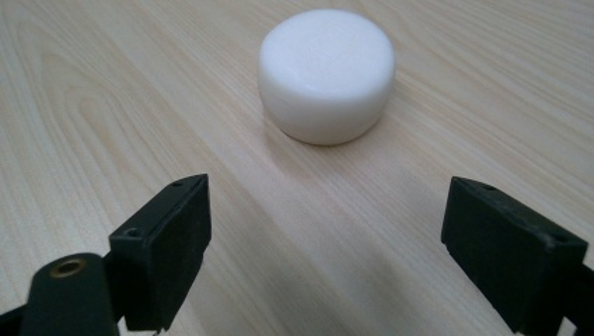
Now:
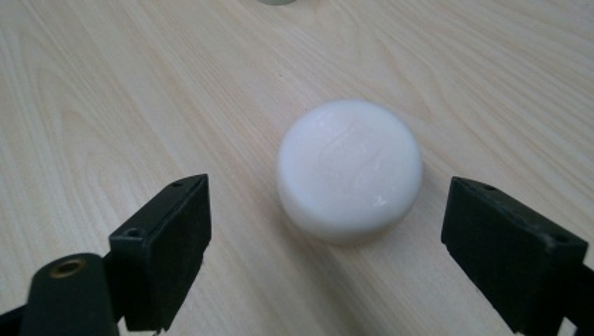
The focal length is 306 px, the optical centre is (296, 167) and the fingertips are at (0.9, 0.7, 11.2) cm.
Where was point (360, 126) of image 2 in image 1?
[337, 24]
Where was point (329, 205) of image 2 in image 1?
[311, 83]
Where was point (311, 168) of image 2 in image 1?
[292, 56]
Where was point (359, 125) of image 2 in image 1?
[335, 23]
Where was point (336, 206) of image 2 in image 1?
[317, 84]
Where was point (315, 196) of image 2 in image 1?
[296, 74]
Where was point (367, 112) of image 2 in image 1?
[342, 16]
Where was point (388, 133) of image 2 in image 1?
[362, 30]
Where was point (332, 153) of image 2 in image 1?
[311, 44]
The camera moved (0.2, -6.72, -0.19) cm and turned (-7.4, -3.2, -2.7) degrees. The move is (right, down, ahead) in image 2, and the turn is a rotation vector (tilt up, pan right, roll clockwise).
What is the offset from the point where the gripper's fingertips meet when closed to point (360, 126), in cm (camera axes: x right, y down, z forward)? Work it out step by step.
In image 1: (337, 24)
Lens distortion: small
With the camera's turn undone = (337, 24) rotated by (7.4, 3.2, 2.7) degrees = (367, -27)
Parallax in y = -27 - 126 = -153 px
Pixels from centre = -27 - 167 = -194 px
Depth = (focal length · move down - pixels from centre · move ahead) / parallax = (306 · (-6.72) - (-194) · (-0.19)) / (-153) = (-2056.32 - 36.86) / (-153) = -2093.18 / (-153) = 13.7 cm
Right of the camera = (x - centre x) · depth / focal length = (360 - 296) · 13.7 / 306 = 2.9 cm
Down from the camera = (y - centre y) · depth / focal length = (126 - 167) · 13.7 / 306 = -1.8 cm
Offset = (right, down, depth) - fingertips = (2.9, -1.8, 13.7) - (0.9, 0.7, 11.2) = (2.0, -2.5, 2.5) cm
Would the fingertips close on that exact spot? no
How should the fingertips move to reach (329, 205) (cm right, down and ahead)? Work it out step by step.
In image 1: (311, 83)
Lens distortion: small
With the camera's turn undone = (311, 83) rotated by (7.4, 3.2, 2.7) degrees = (334, 39)
Parallax in y = 39 - 205 = -166 px
Pixels from centre = 39 - 167 = -128 px
Depth = (focal length · move down - pixels from centre · move ahead) / parallax = (306 · (-6.72) - (-128) · (-0.19)) / (-166) = (-2056.32 - 24.32) / (-166) = -2080.64 / (-166) = 12.5 cm
Right of the camera = (x - centre x) · depth / focal length = (329 - 296) · 12.5 / 306 = 1.3 cm
Down from the camera = (y - centre y) · depth / focal length = (205 - 167) · 12.5 / 306 = 1.6 cm
Offset = (right, down, depth) - fingertips = (1.3, 1.6, 12.5) - (0.9, 0.7, 11.2) = (0.4, 0.9, 1.3) cm
Would the fingertips close on that exact spot? maybe
